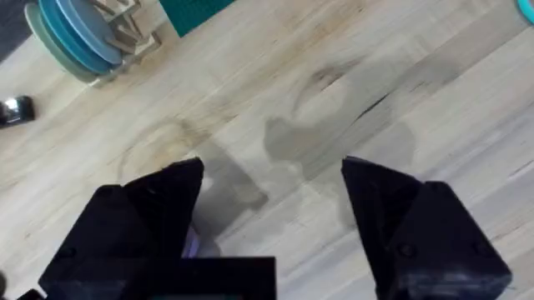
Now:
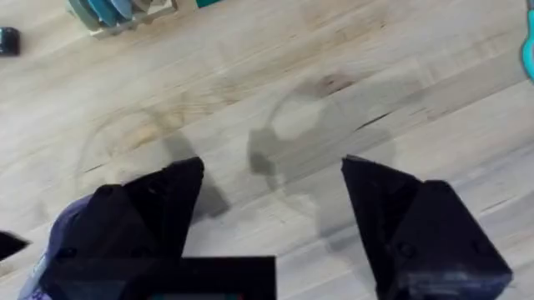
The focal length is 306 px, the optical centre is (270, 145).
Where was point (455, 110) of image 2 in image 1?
[456, 76]
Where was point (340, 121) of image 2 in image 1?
[338, 114]
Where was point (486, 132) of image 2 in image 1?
[496, 92]
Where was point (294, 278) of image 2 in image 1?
[325, 279]
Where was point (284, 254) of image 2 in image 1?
[311, 257]
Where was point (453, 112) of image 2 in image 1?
[454, 79]
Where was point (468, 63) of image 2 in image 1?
[459, 25]
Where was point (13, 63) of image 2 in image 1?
[32, 127]
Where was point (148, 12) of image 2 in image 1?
[136, 53]
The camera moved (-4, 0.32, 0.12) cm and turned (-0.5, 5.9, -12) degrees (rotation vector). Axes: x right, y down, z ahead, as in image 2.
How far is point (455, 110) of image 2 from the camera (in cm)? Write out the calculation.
Match in image 1: (456, 76)
Lens distortion: small
Corrected for the turn = (456, 76) rotated by (0.5, -5.9, 12) degrees = (425, 112)
Disparity in x = 425 - 455 = -30 px
Pixels from centre = 425 - 270 = 155 px
Depth = (focal length * move right - pixels from centre * move ahead) / disparity = (306 * (-4) - 155 * 0.12) / (-30) = (-1224 - 18.6) / (-30) = -1242.6 / (-30) = 41.4 cm
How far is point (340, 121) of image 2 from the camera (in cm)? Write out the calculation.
Match in image 1: (338, 114)
Lens distortion: small
Corrected for the turn = (338, 114) rotated by (0.5, -5.9, 12) degrees = (311, 123)
Disparity in x = 311 - 340 = -29 px
Pixels from centre = 311 - 270 = 41 px
Depth = (focal length * move right - pixels from centre * move ahead) / disparity = (306 * (-4) - 41 * 0.12) / (-29) = (-1224 - 4.92) / (-29) = -1228.92 / (-29) = 42.4 cm
